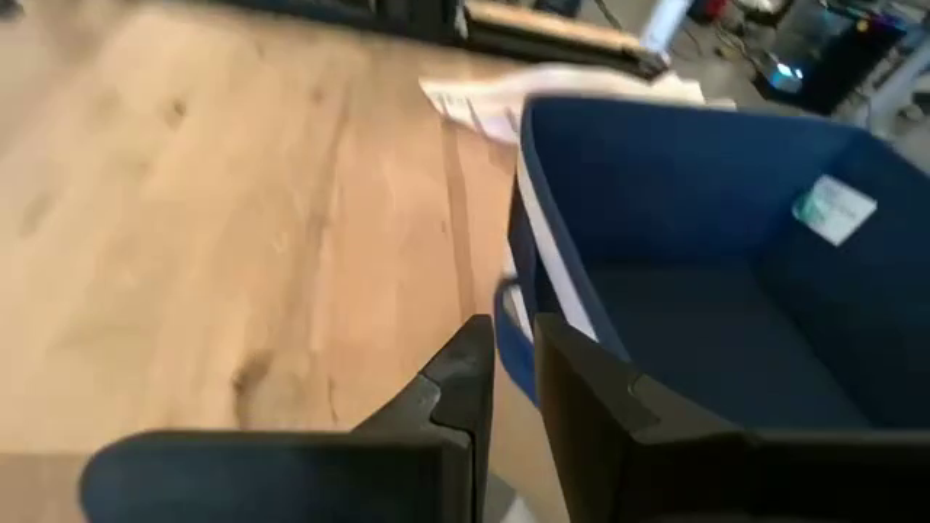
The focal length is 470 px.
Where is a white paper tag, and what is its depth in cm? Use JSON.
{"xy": [834, 208], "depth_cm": 34.9}
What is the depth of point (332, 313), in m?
0.291
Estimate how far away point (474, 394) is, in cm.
6.8
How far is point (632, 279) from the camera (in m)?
0.374
